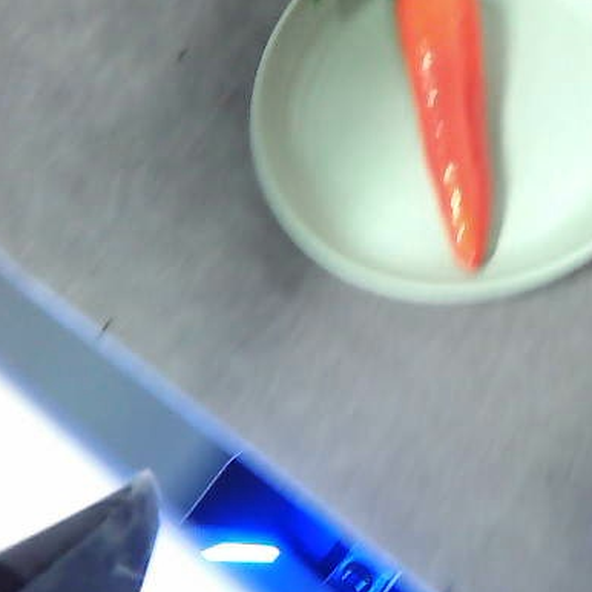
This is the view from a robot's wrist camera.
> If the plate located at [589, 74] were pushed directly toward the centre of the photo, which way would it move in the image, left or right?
left
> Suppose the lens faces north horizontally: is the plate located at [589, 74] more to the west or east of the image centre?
east
